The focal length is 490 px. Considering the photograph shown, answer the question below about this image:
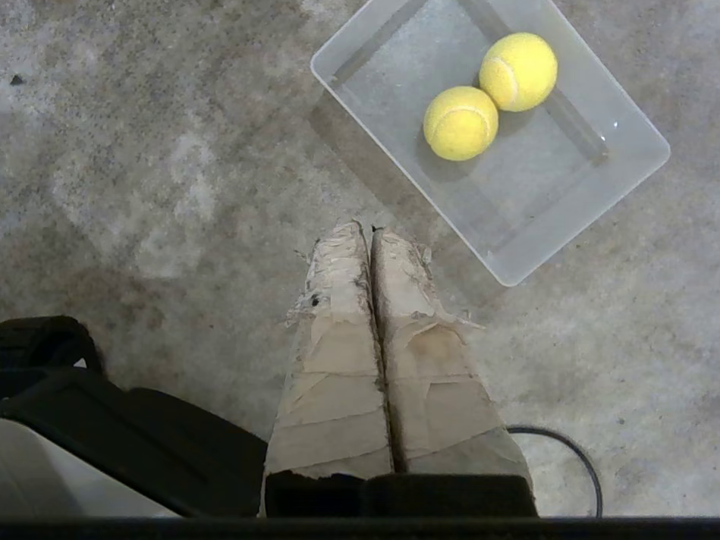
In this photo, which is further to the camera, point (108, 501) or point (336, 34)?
point (336, 34)

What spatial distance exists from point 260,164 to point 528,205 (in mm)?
278

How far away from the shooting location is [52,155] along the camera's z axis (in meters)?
0.49

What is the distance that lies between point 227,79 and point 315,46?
9.4cm

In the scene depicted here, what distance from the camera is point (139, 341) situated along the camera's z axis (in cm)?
53.5

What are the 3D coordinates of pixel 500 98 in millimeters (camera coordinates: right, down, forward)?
(125, -154, 448)

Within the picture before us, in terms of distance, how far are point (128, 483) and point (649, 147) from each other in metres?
0.49

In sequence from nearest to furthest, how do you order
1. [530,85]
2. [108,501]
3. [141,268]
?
[108,501] → [530,85] → [141,268]

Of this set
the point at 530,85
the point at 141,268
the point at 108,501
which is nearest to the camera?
the point at 108,501

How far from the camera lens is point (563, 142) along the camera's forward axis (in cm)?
50.1

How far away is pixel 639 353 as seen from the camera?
54.8 centimetres

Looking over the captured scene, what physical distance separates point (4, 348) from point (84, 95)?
0.27 m

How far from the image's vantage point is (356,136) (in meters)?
0.50

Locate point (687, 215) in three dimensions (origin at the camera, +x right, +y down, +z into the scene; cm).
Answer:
(33.3, -5.5, 51.9)

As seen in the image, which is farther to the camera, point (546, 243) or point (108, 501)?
point (546, 243)

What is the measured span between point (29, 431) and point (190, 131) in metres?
0.32

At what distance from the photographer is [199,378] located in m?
0.55

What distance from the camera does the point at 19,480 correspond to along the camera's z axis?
29.7cm

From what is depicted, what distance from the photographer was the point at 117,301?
0.53 m

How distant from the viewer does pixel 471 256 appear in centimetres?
52.3

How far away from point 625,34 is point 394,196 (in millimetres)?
266

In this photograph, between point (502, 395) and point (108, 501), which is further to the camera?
point (502, 395)

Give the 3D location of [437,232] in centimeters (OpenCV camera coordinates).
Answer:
(7.9, -3.9, 51.7)
